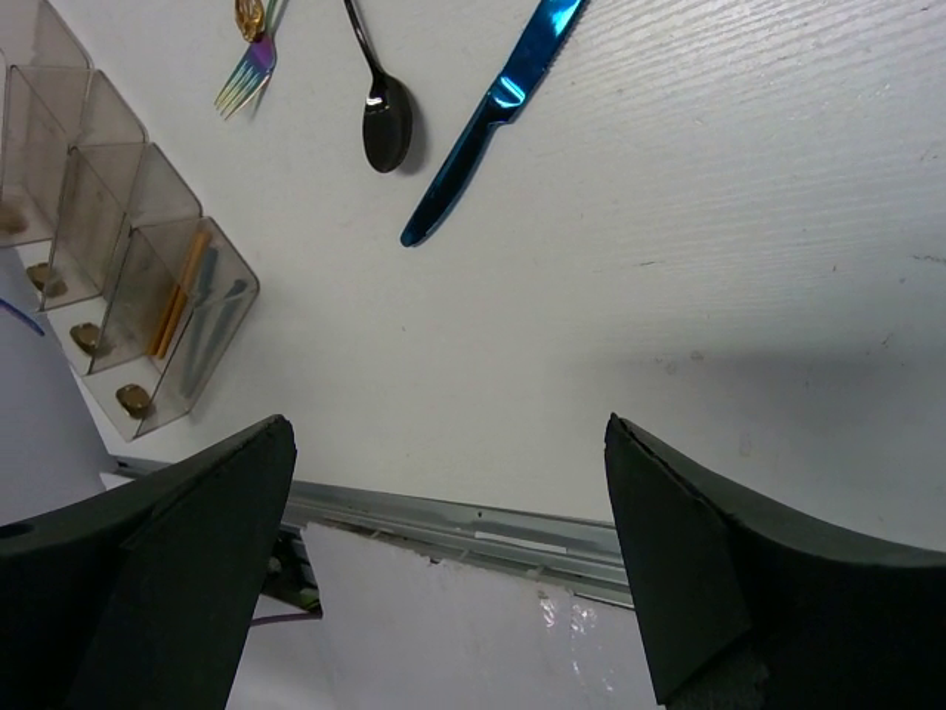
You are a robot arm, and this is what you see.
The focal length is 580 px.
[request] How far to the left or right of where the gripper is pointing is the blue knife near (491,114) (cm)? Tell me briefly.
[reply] Best guess: 1.4 centimeters right.
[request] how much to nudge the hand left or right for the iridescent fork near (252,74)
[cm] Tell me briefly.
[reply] Probably 14.3 centimeters left.
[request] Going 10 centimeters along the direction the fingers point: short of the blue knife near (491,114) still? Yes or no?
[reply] Yes
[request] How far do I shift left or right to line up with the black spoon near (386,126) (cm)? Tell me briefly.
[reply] Around 4.4 centimeters left.
